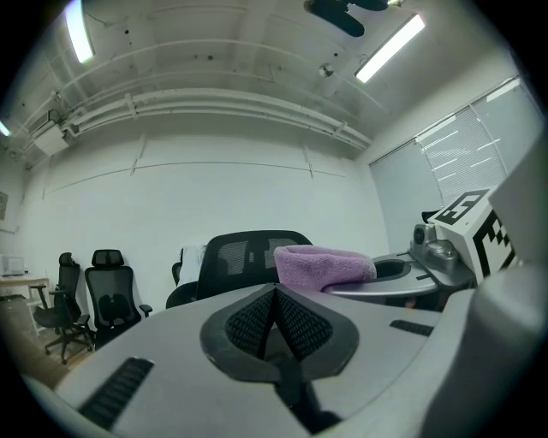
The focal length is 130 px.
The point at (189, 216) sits 1.234 m from the camera.
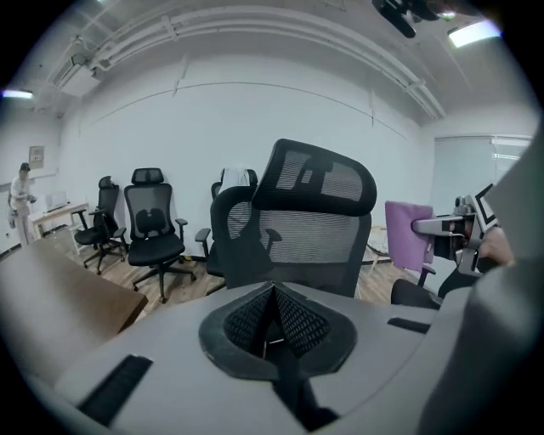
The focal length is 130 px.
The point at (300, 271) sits 0.344 m from the camera.
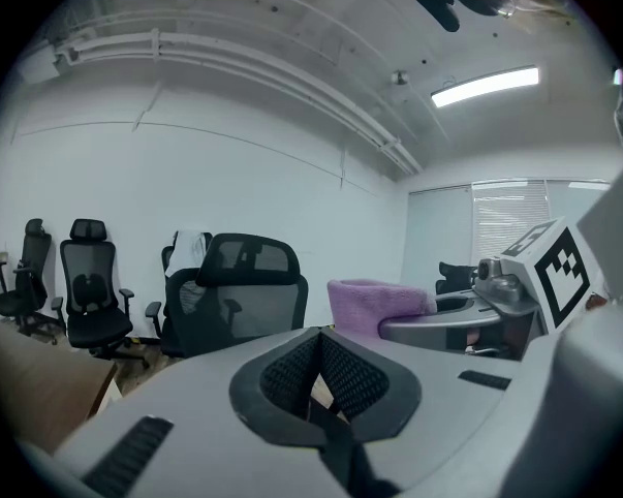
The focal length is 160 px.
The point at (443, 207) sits 1.916 m from the camera.
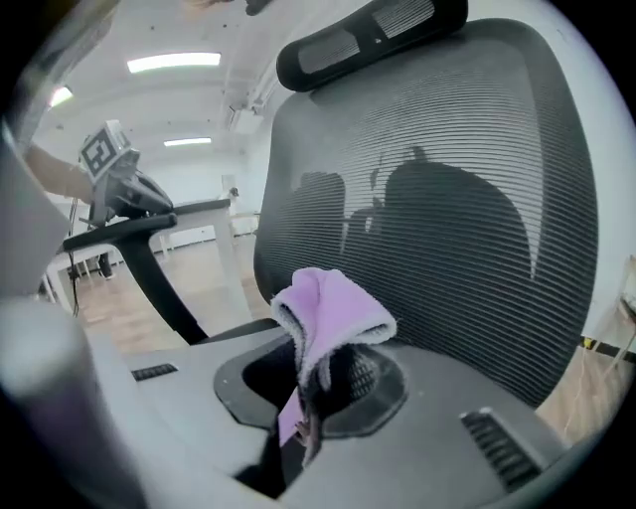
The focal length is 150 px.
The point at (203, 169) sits 3.706 m from the camera.
